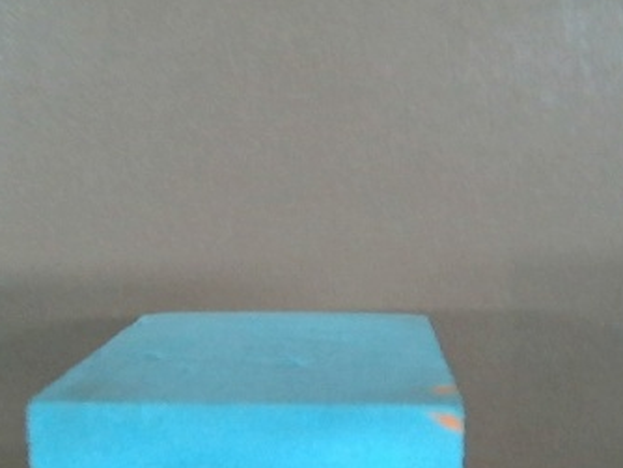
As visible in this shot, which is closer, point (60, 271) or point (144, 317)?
point (144, 317)

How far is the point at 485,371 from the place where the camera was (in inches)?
8.31

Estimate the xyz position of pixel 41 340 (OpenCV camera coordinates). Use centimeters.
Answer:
(-7.8, 3.1, 21.1)

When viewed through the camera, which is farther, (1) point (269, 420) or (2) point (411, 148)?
(2) point (411, 148)

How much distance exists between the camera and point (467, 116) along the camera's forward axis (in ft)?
0.667

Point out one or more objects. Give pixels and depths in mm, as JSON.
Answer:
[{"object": "blue block", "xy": [249, 467], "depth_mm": 93}]

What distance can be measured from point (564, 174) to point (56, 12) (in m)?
0.149

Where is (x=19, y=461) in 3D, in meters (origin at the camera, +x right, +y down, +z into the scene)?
(-0.087, 0.068, 0.215)

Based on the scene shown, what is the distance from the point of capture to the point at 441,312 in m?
0.209

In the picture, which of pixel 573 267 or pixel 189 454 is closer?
pixel 189 454

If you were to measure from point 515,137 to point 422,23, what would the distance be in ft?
0.135

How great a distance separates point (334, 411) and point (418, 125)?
0.127m

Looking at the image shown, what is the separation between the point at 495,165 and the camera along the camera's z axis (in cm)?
20.5

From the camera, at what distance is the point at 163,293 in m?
0.209

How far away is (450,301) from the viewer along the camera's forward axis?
0.209 m

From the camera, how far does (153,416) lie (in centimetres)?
9.3

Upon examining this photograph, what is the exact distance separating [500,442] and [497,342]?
31 millimetres

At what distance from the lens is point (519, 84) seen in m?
0.202
